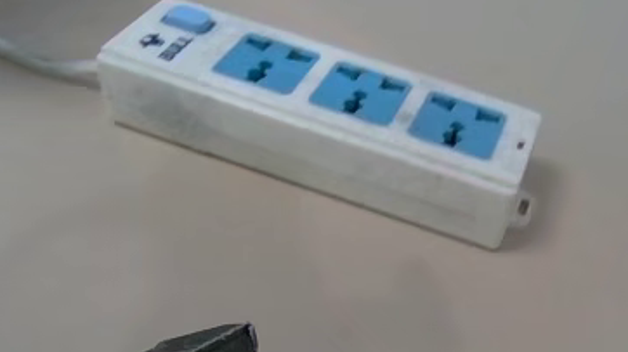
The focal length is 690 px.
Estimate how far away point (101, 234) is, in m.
0.250
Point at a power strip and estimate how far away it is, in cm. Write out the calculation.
Location: (422, 149)
Edges: (106, 44), (520, 182)
Apparent size = √((520 − 106)² + (182 − 44)²) = 436 px
Actual size ≈ 17.2 cm
Depth = focal length × actual size ÷ apparent size = 690 × 17.2 ÷ 436 = 27.2 cm
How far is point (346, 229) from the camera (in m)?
0.272
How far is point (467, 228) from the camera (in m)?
0.273
